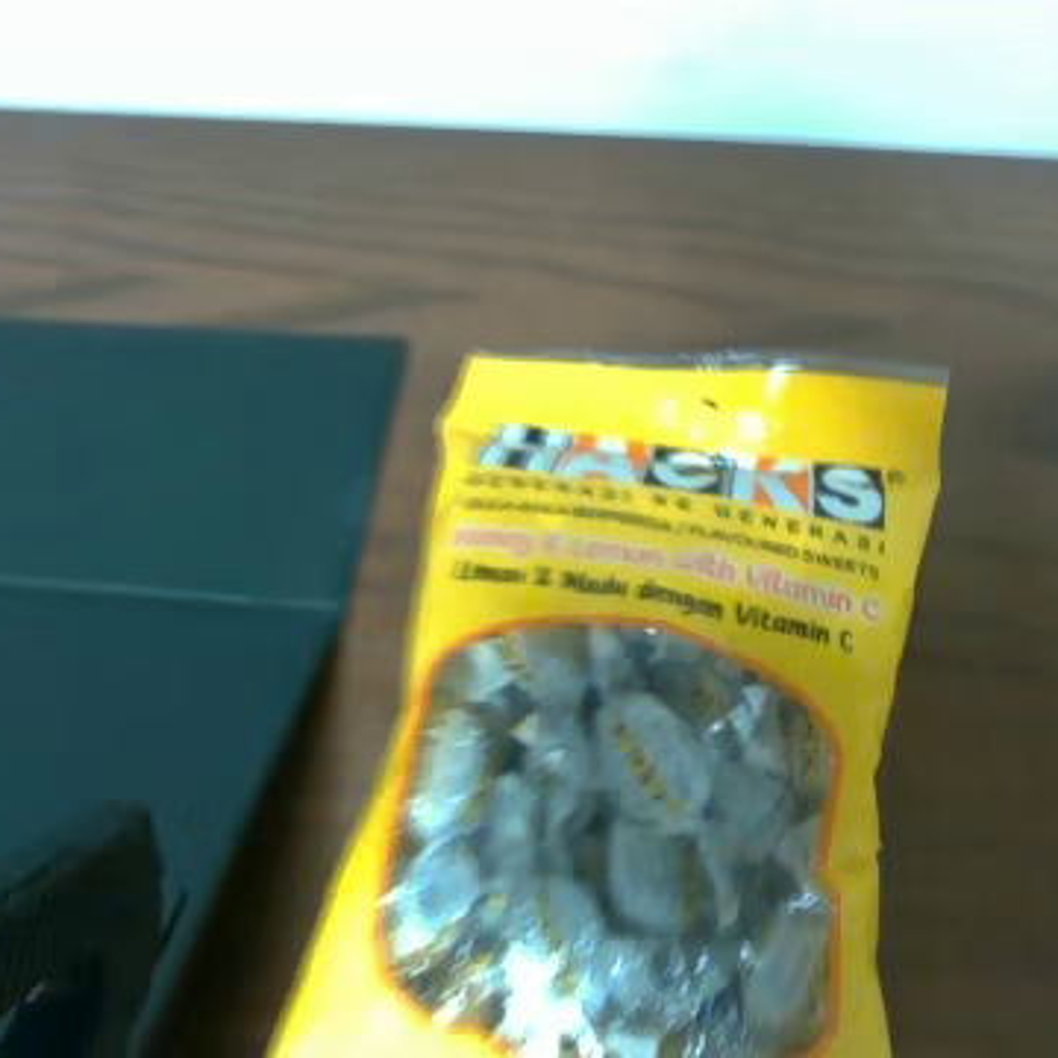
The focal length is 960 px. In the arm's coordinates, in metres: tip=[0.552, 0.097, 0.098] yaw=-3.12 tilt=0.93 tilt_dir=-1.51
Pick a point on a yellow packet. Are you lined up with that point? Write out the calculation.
Yellow packet: pixel (603, 897)
Going straight down, the gripper lands at: (635, 950)
Gap right in the picture ≈ -0.006 m
Gap up in the picture ≈ 0.009 m
Picture right, in the arm's axes = (cos(yaw), sin(yaw)) = (cos(-3.12), sin(-3.12)) = (-1.000, -0.022)
Picture up, in the arm's axes = (-sin(yaw), cos(yaw)) = (0.022, -1.000)
Move = gap right · picture right + gap up · picture up = -0.006 · (-1.000, -0.022) + 0.009 · (0.022, -1.000) = (0.006, -0.009) m
Target = tip + move = (0.552, 0.097) + (0.006, -0.009) = (0.558, 0.088) m
Distance to move = √(0.006² + (-0.009)²) = 0.011 m
Lined up (within 0.02 m)? 0.011 < 0.02, so yes
